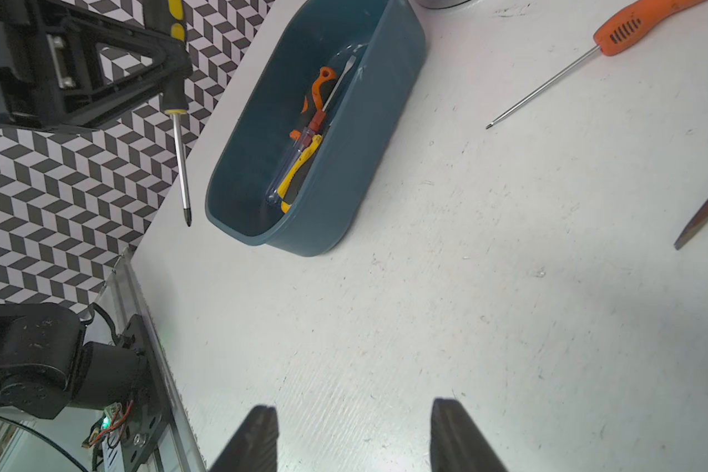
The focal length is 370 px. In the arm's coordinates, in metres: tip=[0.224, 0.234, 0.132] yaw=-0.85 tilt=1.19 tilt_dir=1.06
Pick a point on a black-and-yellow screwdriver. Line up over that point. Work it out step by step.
Black-and-yellow screwdriver: pixel (163, 4)
Going straight down, the gripper lands at: (330, 412)
Gap right in the image ≈ -0.108 m
Gap up in the image ≈ 0.233 m
Image right, in the arm's axes = (cos(yaw), sin(yaw)) = (cos(-0.85), sin(-0.85)) = (0.660, -0.751)
Image up, in the arm's axes = (-sin(yaw), cos(yaw)) = (0.751, 0.660)
Move = gap right × image right + gap up × image up = -0.108 × (0.660, -0.751) + 0.233 × (0.751, 0.660) = (0.104, 0.235) m
Goal = tip + move = (0.224, 0.234) + (0.104, 0.235) = (0.328, 0.469) m
Length of the move = √(0.104² + 0.235²) = 0.257 m
Lined up to begin with (within 0.02 m)? 0.257 ≥ 0.02, so no
